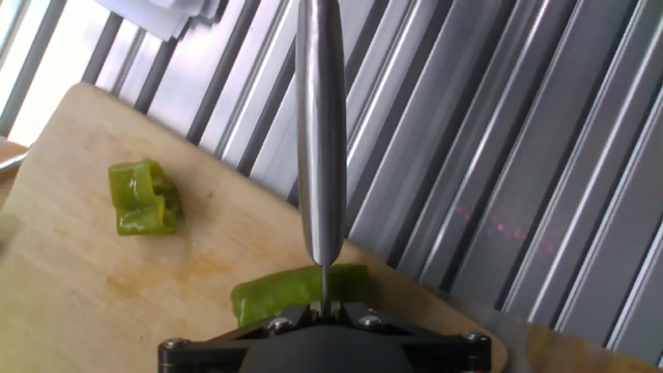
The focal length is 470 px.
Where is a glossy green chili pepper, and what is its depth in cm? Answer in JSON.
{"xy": [143, 192], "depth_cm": 27.6}
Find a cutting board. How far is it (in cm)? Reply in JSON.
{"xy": [105, 293], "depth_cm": 30.0}
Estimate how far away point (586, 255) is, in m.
0.320
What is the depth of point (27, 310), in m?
0.300
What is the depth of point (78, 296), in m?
0.300
